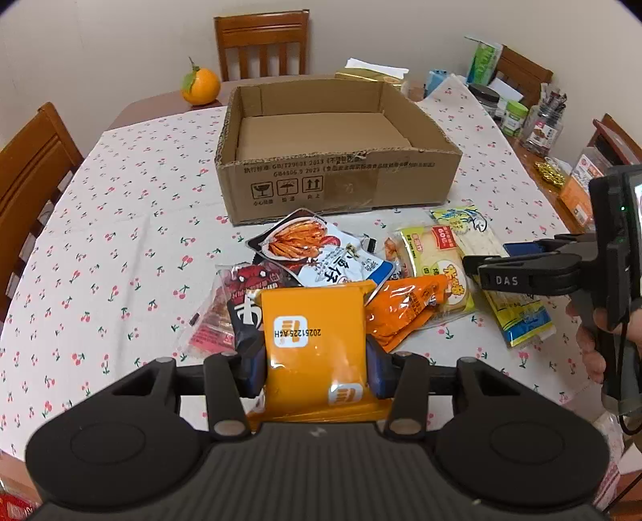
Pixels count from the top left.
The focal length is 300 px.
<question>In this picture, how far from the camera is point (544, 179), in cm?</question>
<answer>40.7cm</answer>
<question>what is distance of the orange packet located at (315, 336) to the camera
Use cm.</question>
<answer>12.9cm</answer>
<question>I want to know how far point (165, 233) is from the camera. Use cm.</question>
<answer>29.7cm</answer>
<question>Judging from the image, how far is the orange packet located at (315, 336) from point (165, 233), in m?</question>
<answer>0.246m</answer>
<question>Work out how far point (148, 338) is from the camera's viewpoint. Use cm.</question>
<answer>22.6cm</answer>
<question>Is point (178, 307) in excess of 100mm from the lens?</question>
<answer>yes</answer>
